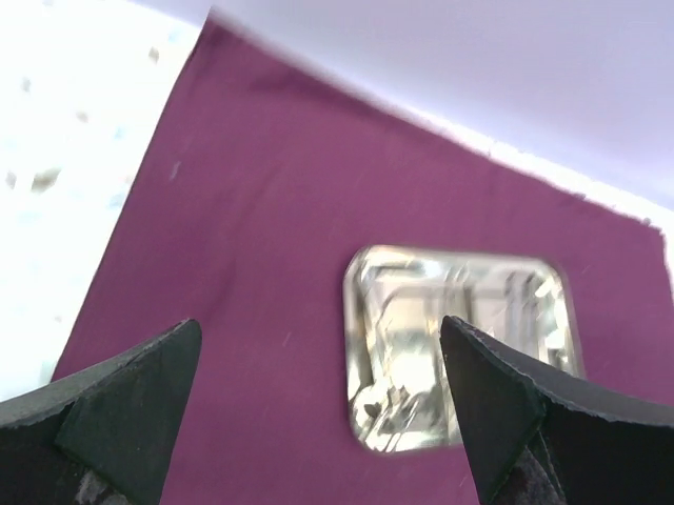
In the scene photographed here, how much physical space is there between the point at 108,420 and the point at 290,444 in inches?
9.03

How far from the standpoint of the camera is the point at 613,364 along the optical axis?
0.431 m

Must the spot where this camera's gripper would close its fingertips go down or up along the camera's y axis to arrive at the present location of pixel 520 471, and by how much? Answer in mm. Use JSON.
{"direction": "down", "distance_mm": 22}

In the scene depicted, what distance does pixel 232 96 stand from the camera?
14.06 inches

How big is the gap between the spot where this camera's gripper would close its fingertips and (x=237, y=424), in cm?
17.8

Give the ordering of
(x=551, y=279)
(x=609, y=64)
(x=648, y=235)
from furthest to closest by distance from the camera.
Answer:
(x=648, y=235), (x=551, y=279), (x=609, y=64)

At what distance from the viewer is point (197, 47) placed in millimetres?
358

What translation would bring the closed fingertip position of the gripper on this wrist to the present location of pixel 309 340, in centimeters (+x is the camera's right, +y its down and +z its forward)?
(-1.9, 4.1, 17.2)

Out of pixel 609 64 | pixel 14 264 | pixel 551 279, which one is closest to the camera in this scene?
pixel 14 264

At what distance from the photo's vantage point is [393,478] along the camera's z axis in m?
0.313

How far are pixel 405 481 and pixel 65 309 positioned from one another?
0.899 feet

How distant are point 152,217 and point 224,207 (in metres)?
0.054

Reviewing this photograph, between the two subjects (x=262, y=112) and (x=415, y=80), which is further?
(x=415, y=80)

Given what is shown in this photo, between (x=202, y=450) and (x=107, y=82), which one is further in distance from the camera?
(x=107, y=82)

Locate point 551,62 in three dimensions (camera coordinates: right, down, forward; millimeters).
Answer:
(189, -176, 369)

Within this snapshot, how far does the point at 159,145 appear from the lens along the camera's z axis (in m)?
0.321

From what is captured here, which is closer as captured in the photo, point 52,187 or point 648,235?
point 52,187

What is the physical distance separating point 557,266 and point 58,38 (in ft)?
1.656

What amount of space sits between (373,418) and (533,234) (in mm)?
267

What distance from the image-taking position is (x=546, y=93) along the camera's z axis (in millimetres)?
405

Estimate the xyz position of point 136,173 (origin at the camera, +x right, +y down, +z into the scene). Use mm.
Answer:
(-157, -63, 309)

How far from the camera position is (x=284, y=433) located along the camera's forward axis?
29.4cm

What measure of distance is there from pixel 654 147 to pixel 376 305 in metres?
0.378

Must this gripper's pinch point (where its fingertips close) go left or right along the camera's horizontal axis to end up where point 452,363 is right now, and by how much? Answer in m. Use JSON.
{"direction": "right", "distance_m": 0.044}

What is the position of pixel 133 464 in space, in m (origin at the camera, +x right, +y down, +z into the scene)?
(-0.051, 0.050, 0.098)

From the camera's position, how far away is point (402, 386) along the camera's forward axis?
33.4 centimetres

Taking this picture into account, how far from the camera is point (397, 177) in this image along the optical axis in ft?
1.303
